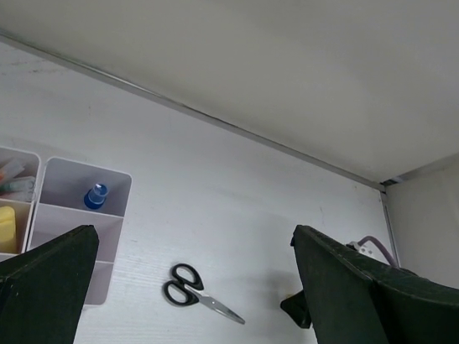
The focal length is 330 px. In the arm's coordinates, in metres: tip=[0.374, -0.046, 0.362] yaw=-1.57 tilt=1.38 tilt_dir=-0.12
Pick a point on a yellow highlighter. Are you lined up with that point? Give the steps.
Yellow highlighter: pixel (1, 218)
Spot straight below the gripper: (64, 312)
Error right in the picture ≈ -0.090 m
Error up in the picture ≈ 0.070 m
Picture right, in the arm's axes = (cos(yaw), sin(yaw)) = (cos(-1.57), sin(-1.57)) = (0.001, -1.000)
Picture up, in the arm's axes = (-sin(yaw), cos(yaw)) = (1.000, 0.001)
Move = error right × picture right + error up × picture up = -0.090 × (0.001, -1.000) + 0.070 × (1.000, 0.001) = (0.070, 0.090) m
Target = tip + move = (0.374, -0.046) + (0.070, 0.090) = (0.444, 0.044) m
Distance to move = √(0.070² + 0.090²) = 0.114 m
Lined up (within 0.02 m)? 0.114 ≥ 0.02, so no
